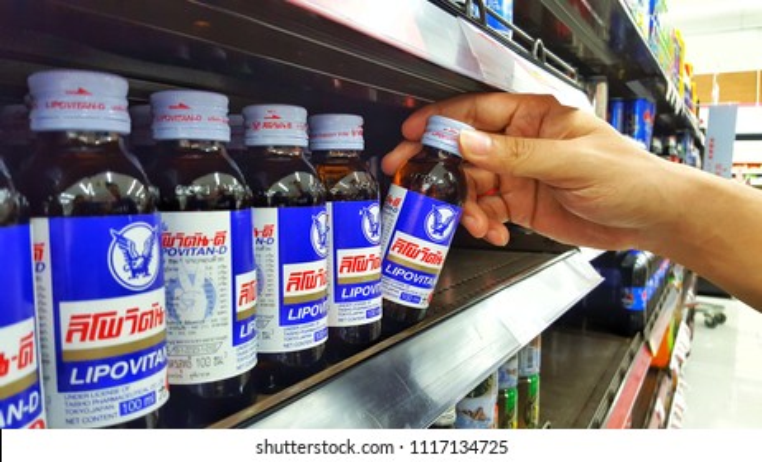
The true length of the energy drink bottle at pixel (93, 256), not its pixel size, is 12 cm.
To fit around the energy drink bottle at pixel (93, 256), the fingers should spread 4 cm.
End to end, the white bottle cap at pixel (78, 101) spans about 3 cm.
